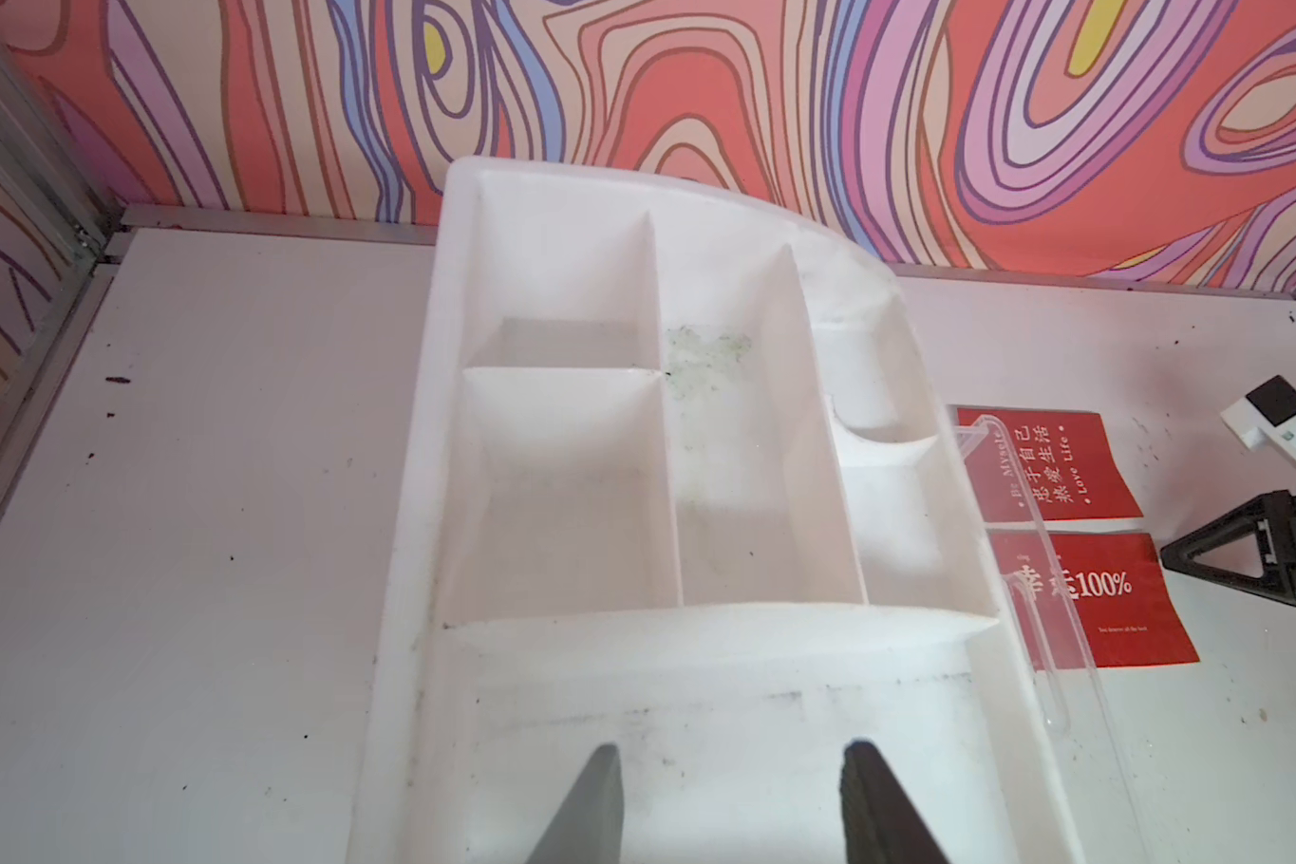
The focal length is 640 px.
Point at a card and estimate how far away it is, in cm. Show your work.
Pixel: (1055, 443)
Edges: (1045, 411), (1049, 520)
Span in the image = √((1049 − 1045)² + (520 − 411)²) = 109 px
Real span ≈ 9.5 cm
Distance = focal length × real span ÷ span in the image = 640 × 9.5 ÷ 109 = 55.8 cm
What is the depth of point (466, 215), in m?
0.18
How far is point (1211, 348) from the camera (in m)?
0.65
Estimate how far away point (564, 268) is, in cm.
21.6
